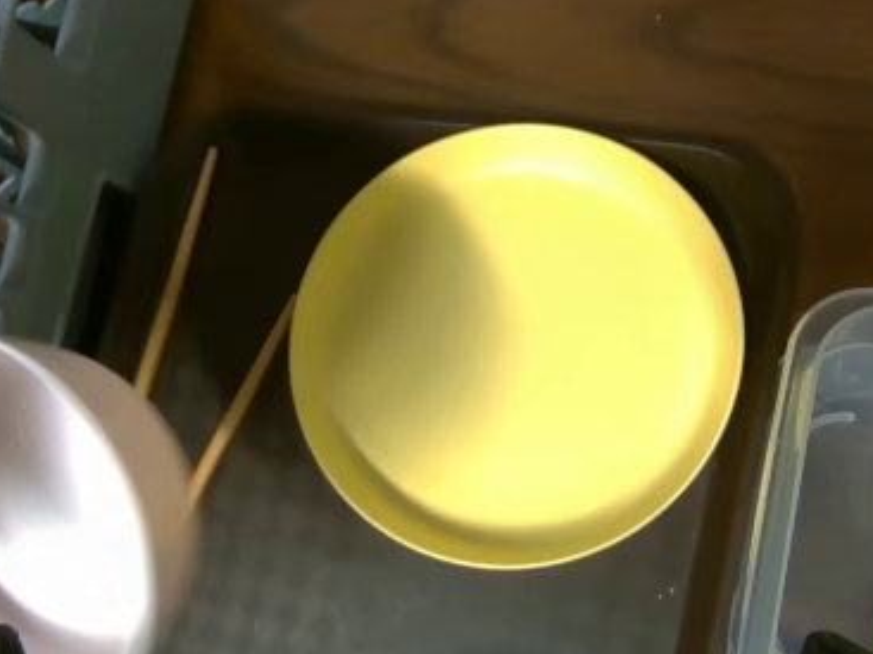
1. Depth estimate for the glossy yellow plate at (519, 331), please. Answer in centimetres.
Roughly 33.5 cm
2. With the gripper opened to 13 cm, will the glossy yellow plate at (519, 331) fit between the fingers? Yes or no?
No
